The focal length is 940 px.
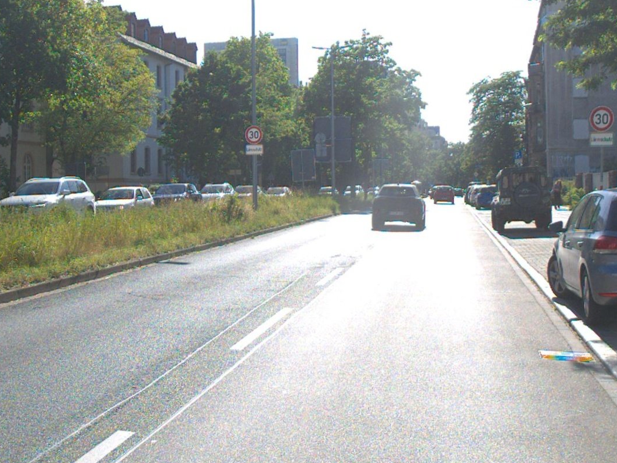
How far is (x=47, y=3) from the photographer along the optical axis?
49.4 meters

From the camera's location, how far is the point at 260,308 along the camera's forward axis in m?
11.4

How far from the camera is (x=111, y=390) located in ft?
22.9

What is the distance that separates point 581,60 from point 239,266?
7.00 meters

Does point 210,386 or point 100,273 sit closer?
point 210,386

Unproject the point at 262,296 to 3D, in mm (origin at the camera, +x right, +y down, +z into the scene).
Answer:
(-639, 842, 12836)

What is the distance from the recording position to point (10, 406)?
6.44m

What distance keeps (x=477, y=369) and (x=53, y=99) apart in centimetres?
4901

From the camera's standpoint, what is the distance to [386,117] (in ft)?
251

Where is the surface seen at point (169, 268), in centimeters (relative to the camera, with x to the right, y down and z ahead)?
(-250, 64, 1675)

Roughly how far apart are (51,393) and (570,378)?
4.23 m

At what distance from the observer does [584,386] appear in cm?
765

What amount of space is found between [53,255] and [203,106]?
62.7 m

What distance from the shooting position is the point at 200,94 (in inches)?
2928

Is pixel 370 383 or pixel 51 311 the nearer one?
pixel 370 383

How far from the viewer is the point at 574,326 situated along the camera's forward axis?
432 inches

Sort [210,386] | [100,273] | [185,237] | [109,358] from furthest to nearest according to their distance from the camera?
1. [185,237]
2. [100,273]
3. [109,358]
4. [210,386]

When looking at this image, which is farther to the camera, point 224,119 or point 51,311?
point 224,119

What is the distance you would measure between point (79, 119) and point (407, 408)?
187 ft

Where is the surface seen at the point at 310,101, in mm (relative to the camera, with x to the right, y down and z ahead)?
(156, -8611, 65222)

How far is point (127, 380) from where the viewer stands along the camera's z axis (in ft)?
24.1

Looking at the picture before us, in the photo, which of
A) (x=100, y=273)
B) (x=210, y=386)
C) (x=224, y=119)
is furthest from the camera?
(x=224, y=119)

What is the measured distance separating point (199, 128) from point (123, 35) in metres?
11.6
